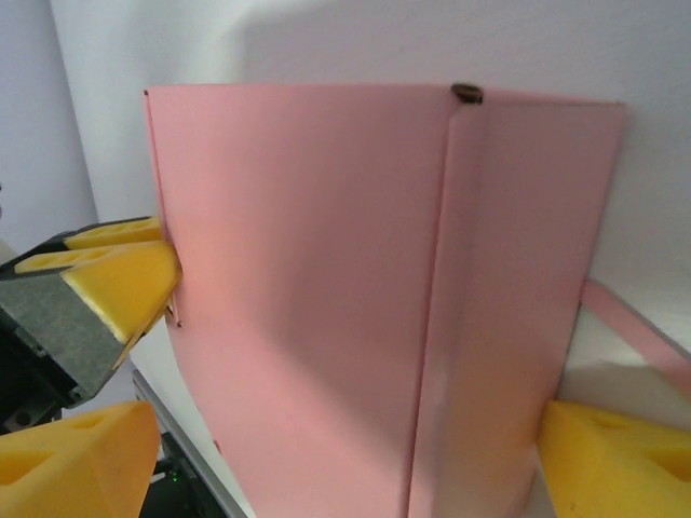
- where's the loose pink strip relative to the fingertips? xyz in mm, axes x right, y down, z forward
= 52, -23, -17
